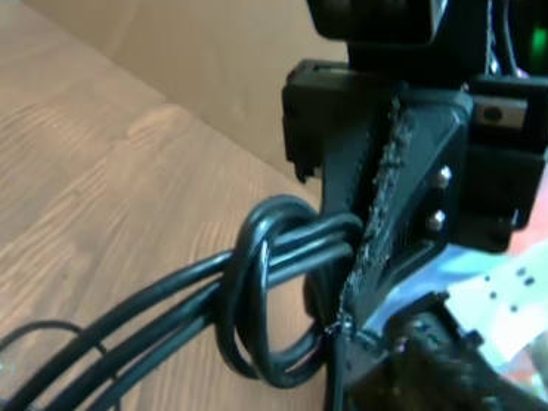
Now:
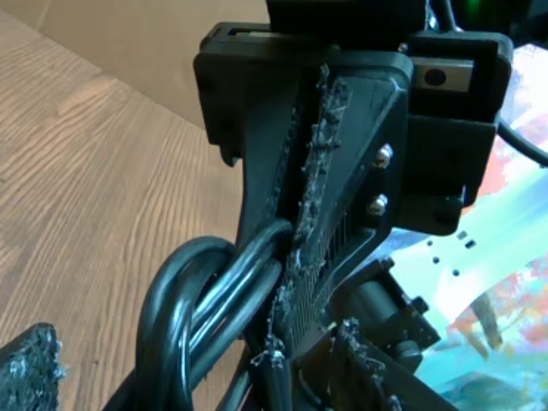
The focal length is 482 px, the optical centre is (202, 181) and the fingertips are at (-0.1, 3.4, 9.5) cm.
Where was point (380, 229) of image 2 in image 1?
[437, 242]
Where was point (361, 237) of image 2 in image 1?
[420, 246]
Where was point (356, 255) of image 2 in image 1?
[415, 261]
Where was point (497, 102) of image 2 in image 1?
[547, 138]
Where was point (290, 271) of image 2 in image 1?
[360, 261]
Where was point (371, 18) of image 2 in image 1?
[438, 62]
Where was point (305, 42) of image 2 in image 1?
[378, 79]
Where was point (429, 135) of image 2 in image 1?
[485, 163]
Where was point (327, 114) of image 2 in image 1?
[396, 139]
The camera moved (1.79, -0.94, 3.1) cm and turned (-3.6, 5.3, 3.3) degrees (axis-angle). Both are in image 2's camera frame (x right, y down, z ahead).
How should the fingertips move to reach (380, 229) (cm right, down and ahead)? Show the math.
In image 1: (437, 242)
Lens distortion: small
Corrected for the turn = (437, 242) rotated by (3.6, -5.3, -3.3) degrees = (385, 198)
Disparity in y = 198 - 229 = -31 px
Pixels from centre = 198 - 181 = 17 px
Depth = (focal length * move down - pixels from centre * move ahead) / disparity = (482 * (-0.94) - 17 * 3.1) / (-31) = (-453.08 - 52.7) / (-31) = -505.78 / (-31) = 16.3 cm
Right of the camera = (x - centre x) * depth / focal length = (380 - 202) * 16.3 / 482 = 6.0 cm
Down from the camera = (y - centre y) * depth / focal length = (229 - 181) * 16.3 / 482 = 1.6 cm
From the fingertips = (right, down, depth) - fingertips = (6.0, 1.6, 16.3) - (-0.1, 3.4, 9.5) = (6.1, -1.8, 6.8) cm
If I closed now, would that point be between the fingertips? no
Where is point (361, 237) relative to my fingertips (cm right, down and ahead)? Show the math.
In image 1: (420, 246)
Lens distortion: small
Corrected for the turn = (420, 246) rotated by (3.6, -5.3, -3.3) degrees = (370, 203)
Disparity in y = 203 - 237 = -34 px
Pixels from centre = 203 - 181 = 22 px
Depth = (focal length * move down - pixels from centre * move ahead) / disparity = (482 * (-0.94) - 22 * 3.1) / (-34) = (-453.08 - 68.2) / (-34) = -521.28 / (-34) = 15.3 cm
Right of the camera = (x - centre x) * depth / focal length = (361 - 202) * 15.3 / 482 = 5.0 cm
Down from the camera = (y - centre y) * depth / focal length = (237 - 181) * 15.3 / 482 = 1.8 cm
From the fingertips = (right, down, depth) - fingertips = (5.0, 1.8, 15.3) - (-0.1, 3.4, 9.5) = (5.1, -1.6, 5.8) cm
If I closed now, would that point be between the fingertips? no
